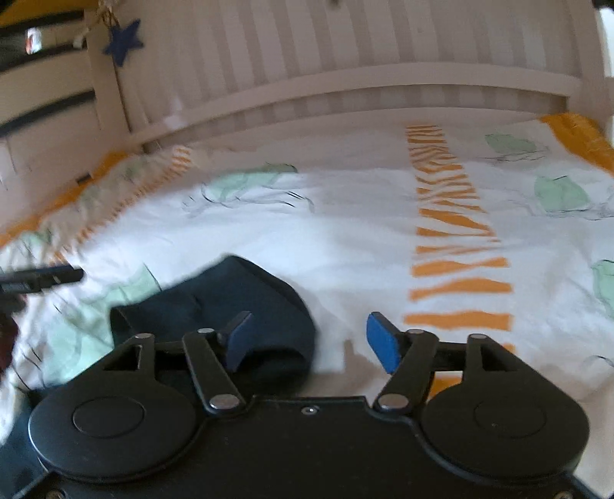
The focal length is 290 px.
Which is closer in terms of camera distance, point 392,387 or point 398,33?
point 392,387

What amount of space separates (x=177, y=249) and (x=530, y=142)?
75.2 centimetres

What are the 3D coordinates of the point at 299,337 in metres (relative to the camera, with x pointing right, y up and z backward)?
(-0.008, -0.058, -0.190)

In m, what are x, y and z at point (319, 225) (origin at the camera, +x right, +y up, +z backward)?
(0.010, 0.032, -0.345)

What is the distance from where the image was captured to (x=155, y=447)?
3.8 centimetres

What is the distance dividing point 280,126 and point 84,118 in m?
0.920

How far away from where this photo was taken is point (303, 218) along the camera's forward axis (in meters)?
0.366

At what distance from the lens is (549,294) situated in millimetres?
183

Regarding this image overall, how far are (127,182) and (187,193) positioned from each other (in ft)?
1.228

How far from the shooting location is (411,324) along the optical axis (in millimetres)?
210

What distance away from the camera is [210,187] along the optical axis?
646 mm

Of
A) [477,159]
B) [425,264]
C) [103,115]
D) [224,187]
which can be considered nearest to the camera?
[425,264]

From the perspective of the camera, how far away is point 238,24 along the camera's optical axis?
0.719 meters

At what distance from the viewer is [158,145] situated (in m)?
1.063

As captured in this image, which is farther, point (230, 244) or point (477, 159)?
point (477, 159)

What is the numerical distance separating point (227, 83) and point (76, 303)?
2.808 ft

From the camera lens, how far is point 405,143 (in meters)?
0.594

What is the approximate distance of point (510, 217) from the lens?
299 millimetres

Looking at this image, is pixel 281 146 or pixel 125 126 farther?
pixel 125 126

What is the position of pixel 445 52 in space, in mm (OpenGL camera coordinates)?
(379, 564, -597)

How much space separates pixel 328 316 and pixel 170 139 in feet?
3.704

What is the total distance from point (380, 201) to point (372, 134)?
359 millimetres

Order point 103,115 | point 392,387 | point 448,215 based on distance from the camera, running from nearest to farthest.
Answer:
point 392,387 < point 448,215 < point 103,115
